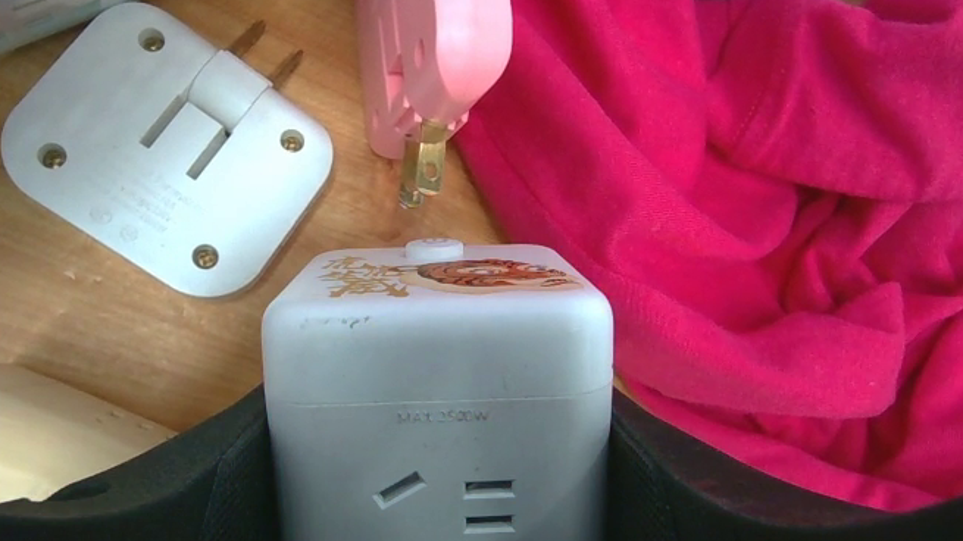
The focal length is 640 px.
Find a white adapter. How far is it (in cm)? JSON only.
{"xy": [438, 343], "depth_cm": 9.2}
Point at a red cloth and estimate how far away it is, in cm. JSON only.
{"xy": [777, 149], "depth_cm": 18.3}
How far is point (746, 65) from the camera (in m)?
0.183
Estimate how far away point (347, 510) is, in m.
0.097
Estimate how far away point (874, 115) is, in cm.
16.7
